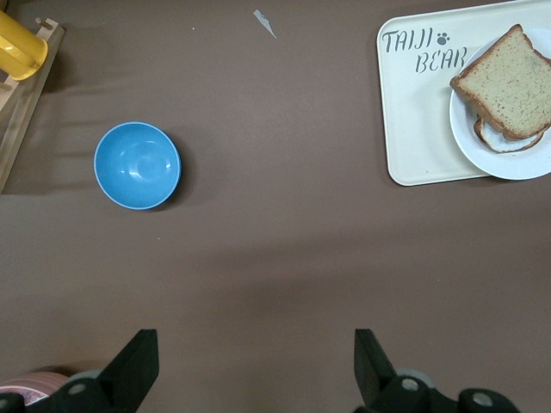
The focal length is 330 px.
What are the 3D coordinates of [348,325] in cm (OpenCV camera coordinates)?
(12.3, 20.3, 58.4)

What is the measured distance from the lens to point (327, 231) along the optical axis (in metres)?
0.567

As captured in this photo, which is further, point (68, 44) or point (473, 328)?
point (473, 328)

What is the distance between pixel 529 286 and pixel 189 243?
0.587 meters

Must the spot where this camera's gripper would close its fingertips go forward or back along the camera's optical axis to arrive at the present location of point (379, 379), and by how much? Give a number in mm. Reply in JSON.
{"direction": "back", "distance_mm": 52}

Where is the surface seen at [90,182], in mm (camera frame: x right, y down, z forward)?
(-321, -47, 567)

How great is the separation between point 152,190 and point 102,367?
1.135ft

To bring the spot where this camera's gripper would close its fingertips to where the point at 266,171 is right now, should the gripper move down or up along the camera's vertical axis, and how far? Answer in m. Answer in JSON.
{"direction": "up", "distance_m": 0.127}

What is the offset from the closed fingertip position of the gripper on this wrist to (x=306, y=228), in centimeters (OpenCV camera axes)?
(5.7, -3.1, 40.3)

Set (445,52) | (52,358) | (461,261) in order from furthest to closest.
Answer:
(52,358) → (461,261) → (445,52)

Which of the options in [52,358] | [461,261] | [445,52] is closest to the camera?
[445,52]

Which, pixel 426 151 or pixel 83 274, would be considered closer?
pixel 426 151

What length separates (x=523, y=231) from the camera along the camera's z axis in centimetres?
55.8

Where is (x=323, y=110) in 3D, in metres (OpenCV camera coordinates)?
(0.074, -0.163, 0.544)

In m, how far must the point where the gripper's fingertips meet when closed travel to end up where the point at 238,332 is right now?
0.458

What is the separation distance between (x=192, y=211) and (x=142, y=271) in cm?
14.1

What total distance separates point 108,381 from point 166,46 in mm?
549

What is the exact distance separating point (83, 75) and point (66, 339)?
46.7cm

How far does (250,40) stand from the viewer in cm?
53.5

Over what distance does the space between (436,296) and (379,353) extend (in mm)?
515

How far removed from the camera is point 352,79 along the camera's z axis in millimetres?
537

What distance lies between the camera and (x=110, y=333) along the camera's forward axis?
1.962 ft

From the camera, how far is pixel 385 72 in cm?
53.5

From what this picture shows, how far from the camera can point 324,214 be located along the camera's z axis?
1.849 feet

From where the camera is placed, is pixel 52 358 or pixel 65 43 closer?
pixel 65 43

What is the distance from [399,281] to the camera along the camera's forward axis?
573mm

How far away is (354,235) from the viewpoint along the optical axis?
0.566 meters
